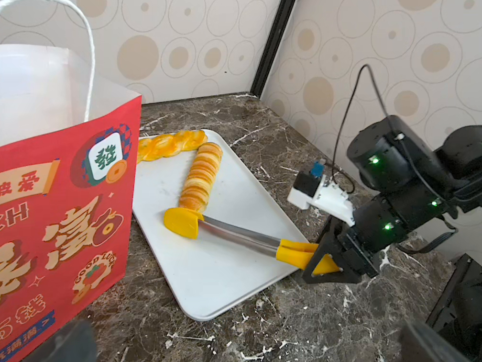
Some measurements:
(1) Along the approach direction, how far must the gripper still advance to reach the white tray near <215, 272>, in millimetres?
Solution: 309
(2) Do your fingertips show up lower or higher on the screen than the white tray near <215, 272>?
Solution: lower
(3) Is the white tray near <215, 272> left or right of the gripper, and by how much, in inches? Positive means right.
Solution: -1.8
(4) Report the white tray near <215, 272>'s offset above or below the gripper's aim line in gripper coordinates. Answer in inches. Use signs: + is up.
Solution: -11.5
